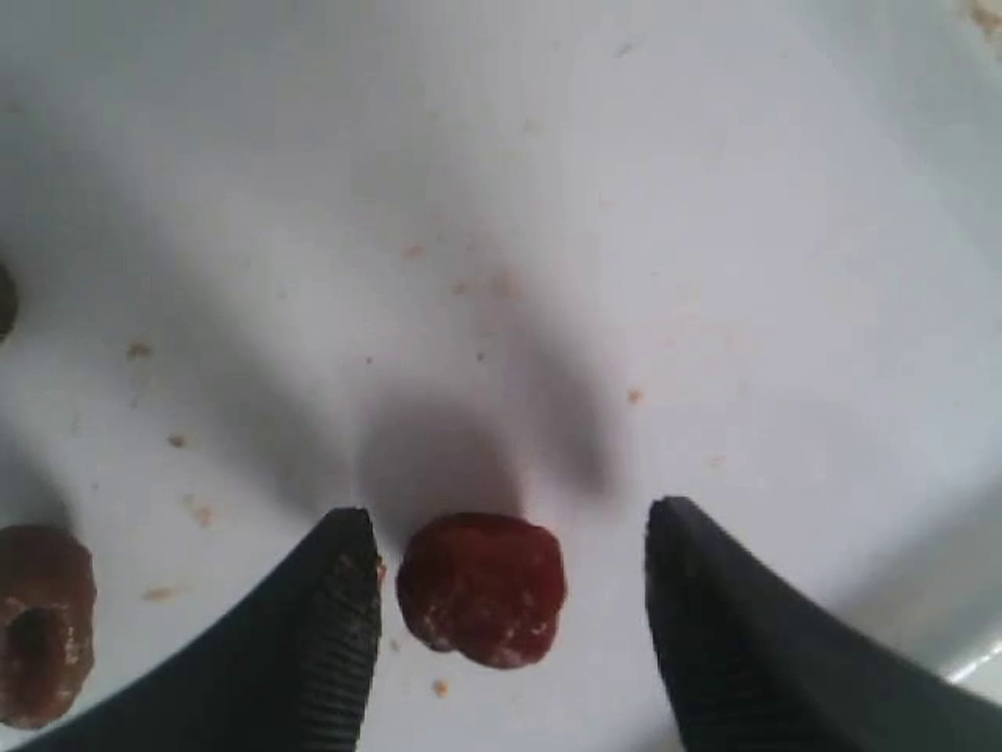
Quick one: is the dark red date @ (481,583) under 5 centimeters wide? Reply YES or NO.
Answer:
YES
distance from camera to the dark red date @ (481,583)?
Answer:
about 11.6 centimeters
